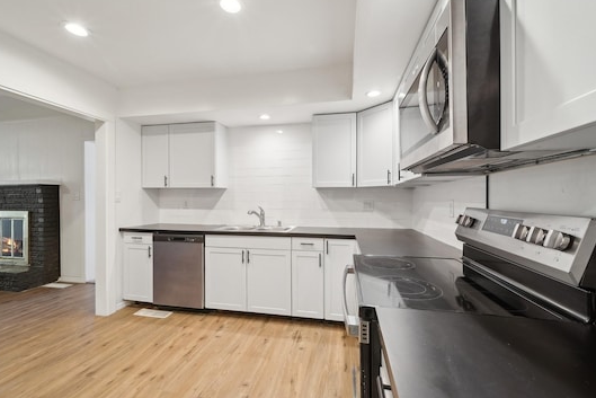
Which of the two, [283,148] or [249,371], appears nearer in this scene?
[249,371]

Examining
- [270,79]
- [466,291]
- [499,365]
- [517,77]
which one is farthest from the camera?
[270,79]

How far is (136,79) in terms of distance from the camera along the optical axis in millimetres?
2816

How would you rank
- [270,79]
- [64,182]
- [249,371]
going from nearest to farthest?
1. [249,371]
2. [270,79]
3. [64,182]

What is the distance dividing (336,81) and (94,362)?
3.01m

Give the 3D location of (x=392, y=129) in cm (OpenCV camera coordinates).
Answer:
(84, -62, 249)

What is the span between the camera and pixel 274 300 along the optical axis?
266 centimetres

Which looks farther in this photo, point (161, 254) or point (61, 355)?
point (161, 254)

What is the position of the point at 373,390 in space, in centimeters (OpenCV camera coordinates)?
(26, 66, 93)

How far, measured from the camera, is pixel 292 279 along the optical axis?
2.64 meters

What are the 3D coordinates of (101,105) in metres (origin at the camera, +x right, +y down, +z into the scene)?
(-2.02, -0.96, 2.78)

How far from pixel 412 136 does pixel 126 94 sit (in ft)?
10.1

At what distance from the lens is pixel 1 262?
13.0 feet

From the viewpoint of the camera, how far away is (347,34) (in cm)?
210

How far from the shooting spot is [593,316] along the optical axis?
69cm

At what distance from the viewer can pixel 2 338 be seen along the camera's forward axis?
7.48ft

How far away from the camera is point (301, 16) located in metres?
1.91

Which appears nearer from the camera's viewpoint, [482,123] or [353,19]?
[482,123]

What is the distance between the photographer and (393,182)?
2418 mm

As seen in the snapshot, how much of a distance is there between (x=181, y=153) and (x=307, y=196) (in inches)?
60.4

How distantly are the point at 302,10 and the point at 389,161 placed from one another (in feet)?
4.57

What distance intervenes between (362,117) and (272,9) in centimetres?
131

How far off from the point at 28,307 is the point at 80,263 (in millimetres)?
956
